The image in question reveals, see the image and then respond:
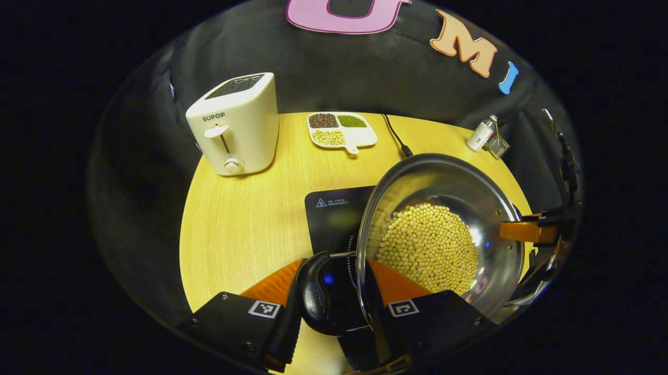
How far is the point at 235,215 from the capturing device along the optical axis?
0.221 meters

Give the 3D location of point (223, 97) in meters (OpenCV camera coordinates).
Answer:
(-0.140, -0.135, 0.145)

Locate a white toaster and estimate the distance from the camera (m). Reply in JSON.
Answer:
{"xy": [235, 125], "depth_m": 0.169}

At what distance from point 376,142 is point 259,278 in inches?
14.20

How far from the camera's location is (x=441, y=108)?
0.426 m

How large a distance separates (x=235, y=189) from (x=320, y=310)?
0.806 ft

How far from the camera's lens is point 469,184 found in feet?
0.591

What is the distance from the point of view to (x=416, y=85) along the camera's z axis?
13.74 inches

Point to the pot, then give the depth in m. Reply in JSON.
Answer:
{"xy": [443, 229], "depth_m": 0.186}

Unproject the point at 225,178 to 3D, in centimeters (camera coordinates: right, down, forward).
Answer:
(-19.5, -2.4, 25.5)

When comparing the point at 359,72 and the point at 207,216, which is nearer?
the point at 207,216

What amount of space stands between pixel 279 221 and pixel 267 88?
0.757ft

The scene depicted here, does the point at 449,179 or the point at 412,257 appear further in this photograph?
the point at 449,179

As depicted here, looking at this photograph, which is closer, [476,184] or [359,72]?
[476,184]

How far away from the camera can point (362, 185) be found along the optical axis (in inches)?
11.18

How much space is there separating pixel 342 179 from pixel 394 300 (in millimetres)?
237

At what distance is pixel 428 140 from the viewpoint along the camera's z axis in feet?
1.341

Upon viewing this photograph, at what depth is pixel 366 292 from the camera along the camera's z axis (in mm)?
87

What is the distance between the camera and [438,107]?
1.389ft

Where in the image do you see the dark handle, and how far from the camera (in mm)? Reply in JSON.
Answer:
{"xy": [315, 294], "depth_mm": 90}

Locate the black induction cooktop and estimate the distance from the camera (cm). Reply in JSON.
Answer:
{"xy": [334, 216], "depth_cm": 20.3}
